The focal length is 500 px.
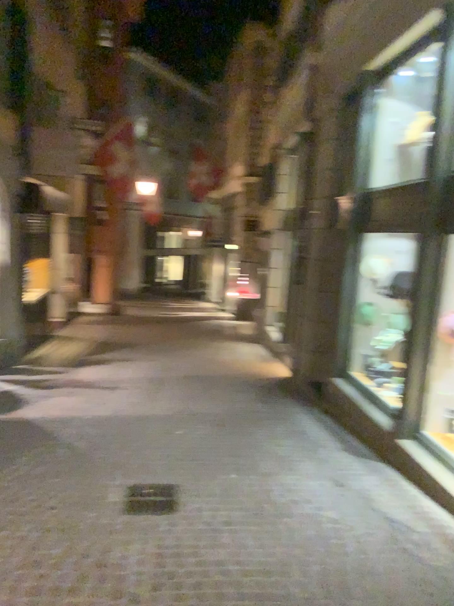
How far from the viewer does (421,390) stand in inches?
182

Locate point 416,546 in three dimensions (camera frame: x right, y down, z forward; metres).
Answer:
(1.21, 1.59, 3.18)

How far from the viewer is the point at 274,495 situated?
3.86m

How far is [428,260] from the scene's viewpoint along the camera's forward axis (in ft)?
14.4

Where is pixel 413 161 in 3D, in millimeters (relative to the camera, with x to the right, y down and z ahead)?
(1695, -1221, 4531)

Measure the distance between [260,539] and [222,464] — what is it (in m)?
1.28

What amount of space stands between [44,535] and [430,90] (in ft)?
15.0

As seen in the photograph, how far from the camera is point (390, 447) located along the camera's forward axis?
458cm

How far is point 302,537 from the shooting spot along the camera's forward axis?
3.24 m

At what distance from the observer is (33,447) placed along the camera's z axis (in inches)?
178

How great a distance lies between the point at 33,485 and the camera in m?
3.79

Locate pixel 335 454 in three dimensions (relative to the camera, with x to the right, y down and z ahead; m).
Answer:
(1.05, 1.51, 4.79)

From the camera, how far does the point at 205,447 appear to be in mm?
4805

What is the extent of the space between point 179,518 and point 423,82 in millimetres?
4205

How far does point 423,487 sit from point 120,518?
92.8 inches

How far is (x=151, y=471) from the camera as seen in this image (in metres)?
4.20
